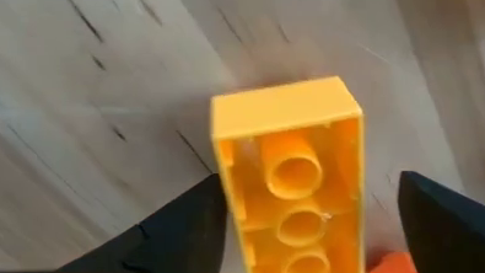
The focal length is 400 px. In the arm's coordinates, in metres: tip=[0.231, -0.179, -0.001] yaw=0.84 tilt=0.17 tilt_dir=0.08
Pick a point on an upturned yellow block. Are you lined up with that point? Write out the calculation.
Upturned yellow block: at (291, 193)
Where the gripper would land: (316, 188)
Offset right in the image: about -0.009 m
Offset up in the image: about 0.010 m
Image right, in the arm's axes = (cos(yaw), sin(yaw)) = (cos(0.84), sin(0.84)) = (0.667, 0.745)
Image up, in the arm's axes = (-sin(yaw), cos(yaw)) = (-0.745, 0.667)
Move = offset right * image right + offset up * image up = -0.009 * (0.667, 0.745) + 0.010 * (-0.745, 0.667) = (-0.013, 0.000) m
Target = tip + move = (0.231, -0.179) + (-0.013, 0.000) = (0.218, -0.179) m
Distance to move = sqrt((-0.013)^2 + 0.000^2) = 0.013 m
Lined up (within 0.02 m)? 0.013 < 0.02, so yes
